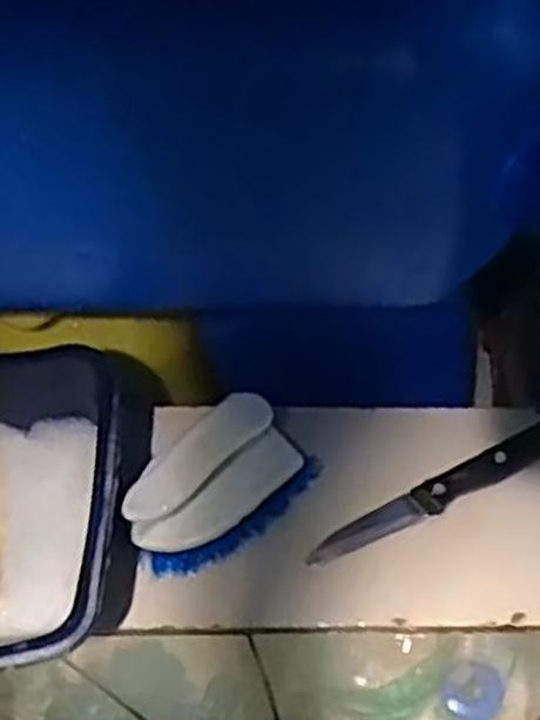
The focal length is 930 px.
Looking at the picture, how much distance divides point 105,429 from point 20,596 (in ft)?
0.337

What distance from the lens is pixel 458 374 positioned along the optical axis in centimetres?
98.7

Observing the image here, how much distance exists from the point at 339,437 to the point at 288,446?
54mm

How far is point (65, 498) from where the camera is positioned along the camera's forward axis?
50.9 centimetres

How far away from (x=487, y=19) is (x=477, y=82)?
0.023 m

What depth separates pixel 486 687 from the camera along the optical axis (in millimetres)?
785

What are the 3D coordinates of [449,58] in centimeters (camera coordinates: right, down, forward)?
(7.2, -11.6, 38.5)

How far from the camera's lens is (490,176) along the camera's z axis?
1.375 feet

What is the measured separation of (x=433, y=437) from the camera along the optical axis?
0.550 m

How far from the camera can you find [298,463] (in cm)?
50.3

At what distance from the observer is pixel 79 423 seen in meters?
0.520

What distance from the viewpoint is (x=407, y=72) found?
39.1 centimetres

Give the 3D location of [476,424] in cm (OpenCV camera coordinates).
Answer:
(12.3, 3.9, 54.6)

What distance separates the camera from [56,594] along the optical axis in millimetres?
486

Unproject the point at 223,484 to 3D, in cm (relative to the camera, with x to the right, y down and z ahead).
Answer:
(-2.4, 6.8, 50.3)
